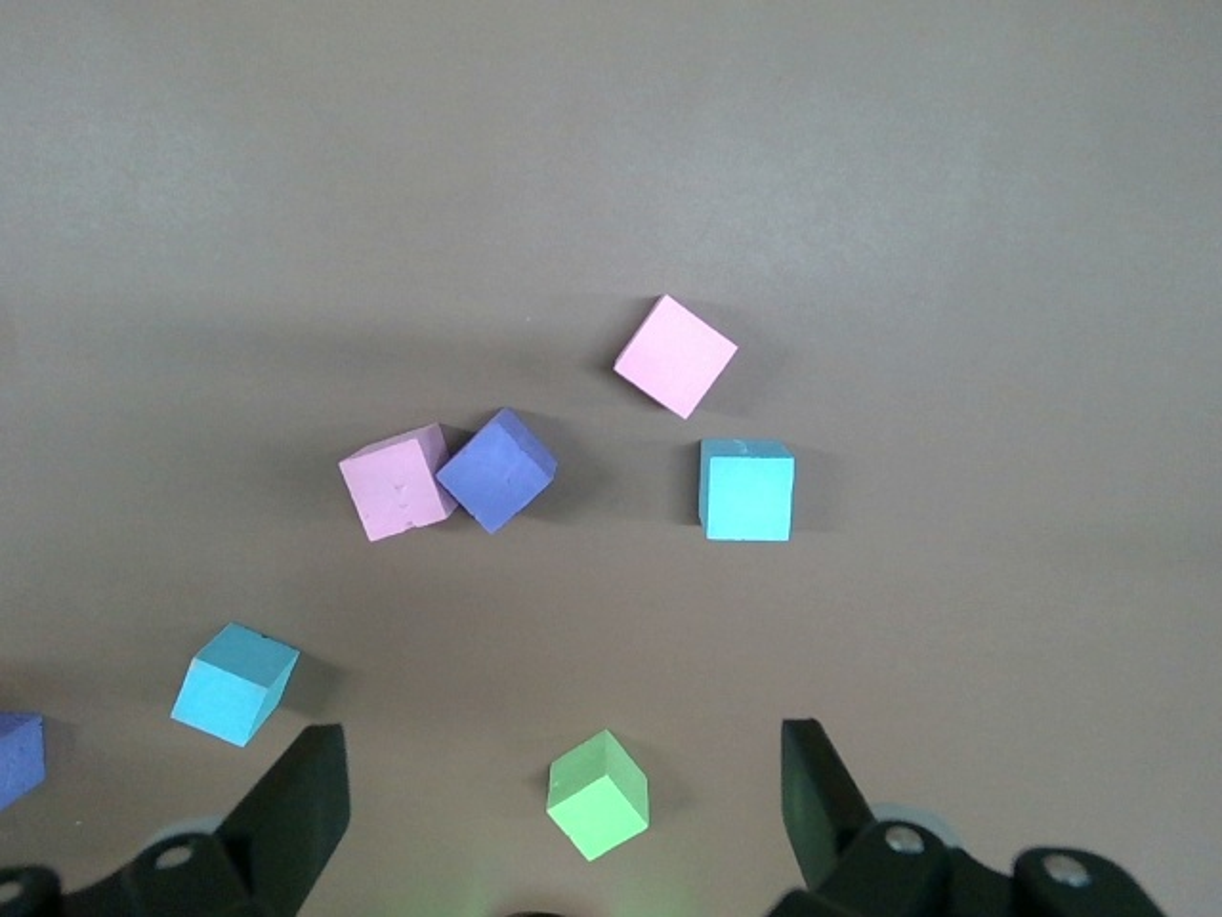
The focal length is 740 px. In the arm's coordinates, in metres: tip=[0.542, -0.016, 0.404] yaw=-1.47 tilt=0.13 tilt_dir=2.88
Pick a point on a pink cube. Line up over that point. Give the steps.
Pink cube: pixel (676, 354)
Going straight down, the gripper lands at: (620, 410)
Error right in the picture ≈ 0.039 m
Error up in the picture ≈ 0.048 m
Picture right, in the arm's axes = (cos(yaw), sin(yaw)) = (cos(-1.47), sin(-1.47)) = (0.101, -0.995)
Picture up, in the arm's axes = (-sin(yaw), cos(yaw)) = (0.995, 0.101)
Move = error right × picture right + error up × picture up = 0.039 × (0.101, -0.995) + 0.048 × (0.995, 0.101) = (0.052, -0.034) m
New position = tip + move = (0.542, -0.016) + (0.052, -0.034) = (0.594, -0.050) m
Distance to move = √(0.052² + (-0.034)²) = 0.062 m
Already lined up (within 0.02 m)? 0.062 ≥ 0.02, so no
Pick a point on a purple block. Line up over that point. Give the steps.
Purple block: pixel (503, 469)
Going straight down, the gripper lands at: (620, 410)
Error right in the picture ≈ -0.080 m
Error up in the picture ≈ -0.030 m
Picture right, in the arm's axes = (cos(yaw), sin(yaw)) = (cos(-1.47), sin(-1.47)) = (0.101, -0.995)
Picture up, in the arm's axes = (-sin(yaw), cos(yaw)) = (0.995, 0.101)
Move = error right × picture right + error up × picture up = -0.080 × (0.101, -0.995) + (-0.030) × (0.995, 0.101) = (-0.038, 0.077) m
New position = tip + move = (0.542, -0.016) + (-0.038, 0.077) = (0.504, 0.061) m
Distance to move = √((-0.038)² + 0.077²) = 0.086 m
Already lined up (within 0.02 m)? 0.086 ≥ 0.02, so no
